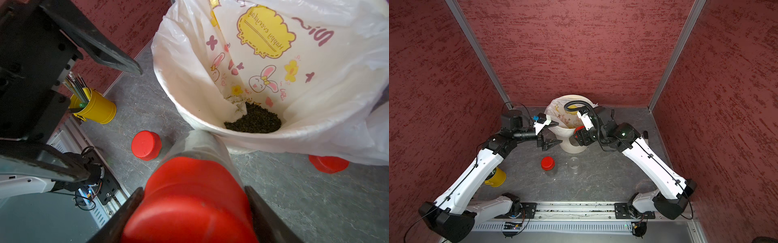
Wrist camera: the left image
depth at the loose cap at pixel column 328, row 164 - 32.1 cm.
depth at the white bag at pixel column 189, row 63 - 21.4 cm.
depth at pixel column 265, row 82 - 32.2 cm.
depth at pixel column 325, row 233 - 30.8 cm.
depth at pixel column 322, row 166 - 32.6 cm.
depth at pixel column 338, row 108 - 12.7 cm.
measured depth of pixel column 128, row 21 - 59.5 cm.
larger camera distance pixel column 45, row 187 or pixel column 283, row 30 - Pixel column 45, row 187.
